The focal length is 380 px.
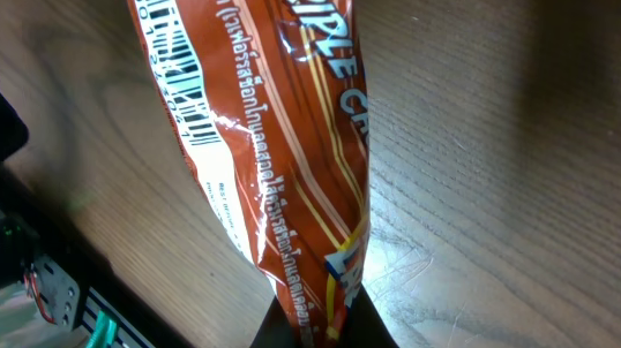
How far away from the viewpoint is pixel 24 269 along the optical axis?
1.214ft

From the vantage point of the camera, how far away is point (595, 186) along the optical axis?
0.18 metres

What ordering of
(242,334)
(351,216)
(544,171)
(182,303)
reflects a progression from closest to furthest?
(351,216) < (544,171) < (242,334) < (182,303)

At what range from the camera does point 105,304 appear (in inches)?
13.61

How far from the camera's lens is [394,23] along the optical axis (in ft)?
0.66

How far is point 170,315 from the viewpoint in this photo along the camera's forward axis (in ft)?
1.11

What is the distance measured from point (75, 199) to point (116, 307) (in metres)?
0.11

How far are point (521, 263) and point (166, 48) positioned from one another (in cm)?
20.9

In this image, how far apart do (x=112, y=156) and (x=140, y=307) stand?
143 millimetres

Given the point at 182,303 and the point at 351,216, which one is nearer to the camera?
the point at 351,216

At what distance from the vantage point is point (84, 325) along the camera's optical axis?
369 mm

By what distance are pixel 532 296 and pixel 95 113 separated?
0.35m

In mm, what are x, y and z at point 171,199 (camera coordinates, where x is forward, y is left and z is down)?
(305, 113, 21)

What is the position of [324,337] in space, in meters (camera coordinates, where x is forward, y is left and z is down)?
(0.061, -0.002, 0.026)

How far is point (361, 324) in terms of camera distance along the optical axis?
0.220 feet

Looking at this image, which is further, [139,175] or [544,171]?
[139,175]

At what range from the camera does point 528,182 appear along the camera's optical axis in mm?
188

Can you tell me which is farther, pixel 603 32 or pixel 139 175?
pixel 139 175

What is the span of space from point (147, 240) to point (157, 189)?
0.05 metres

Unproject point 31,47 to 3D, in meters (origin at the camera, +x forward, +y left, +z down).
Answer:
(0.343, 0.259, -0.117)

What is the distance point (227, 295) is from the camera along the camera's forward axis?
300 mm

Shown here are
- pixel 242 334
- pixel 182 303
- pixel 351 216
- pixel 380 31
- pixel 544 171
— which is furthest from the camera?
pixel 182 303

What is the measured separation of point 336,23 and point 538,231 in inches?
7.39
